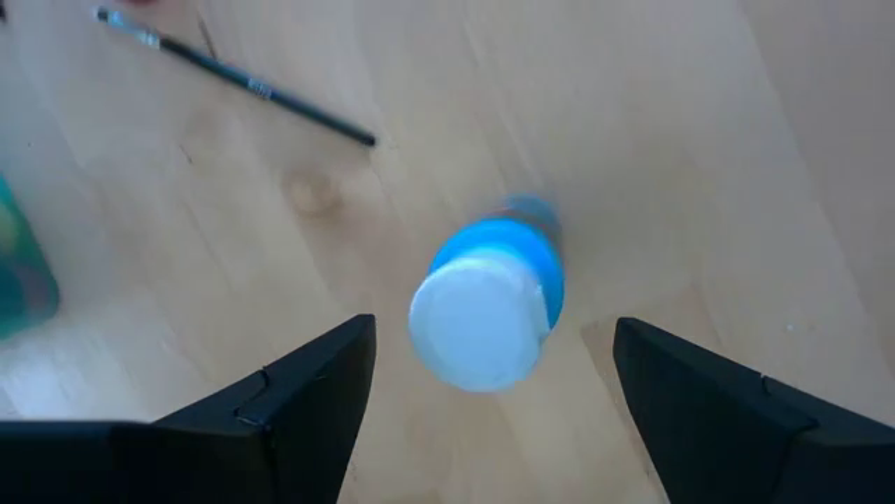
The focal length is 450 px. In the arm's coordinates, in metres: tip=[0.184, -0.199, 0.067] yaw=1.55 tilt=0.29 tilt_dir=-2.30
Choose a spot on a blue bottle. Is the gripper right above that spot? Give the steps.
Blue bottle: at (490, 300)
Where the gripper would land: (493, 335)
Error right in the picture: about 0.002 m
Error up in the picture: about 0.014 m
Picture right, in the arm's axes = (cos(yaw), sin(yaw)) = (cos(1.55), sin(1.55)) = (0.021, 1.000)
Picture up, in the arm's axes = (-sin(yaw), cos(yaw)) = (-1.000, 0.021)
Move = error right * picture right + error up * picture up = 0.002 * (0.021, 1.000) + 0.014 * (-1.000, 0.021) = (-0.014, 0.002) m
Goal = tip + move = (0.184, -0.199) + (-0.014, 0.002) = (0.170, -0.197) m
Distance to move = sqrt((-0.014)^2 + 0.002^2) = 0.014 m
Lined up (within 0.02 m)? 0.014 < 0.02, so yes
